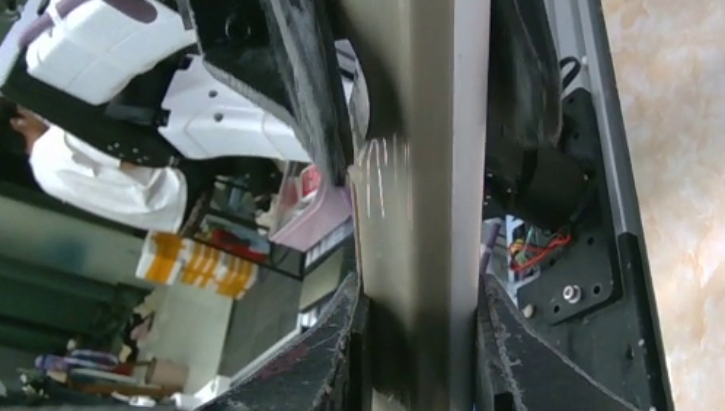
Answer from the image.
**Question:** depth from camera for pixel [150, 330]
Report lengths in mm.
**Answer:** 4343 mm

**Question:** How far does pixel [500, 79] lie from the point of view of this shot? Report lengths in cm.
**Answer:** 10.4 cm

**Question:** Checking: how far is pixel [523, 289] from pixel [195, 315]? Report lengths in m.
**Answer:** 4.170 m

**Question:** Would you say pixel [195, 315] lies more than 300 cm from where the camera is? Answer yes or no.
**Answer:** yes

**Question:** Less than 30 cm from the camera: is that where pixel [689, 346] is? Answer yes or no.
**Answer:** no

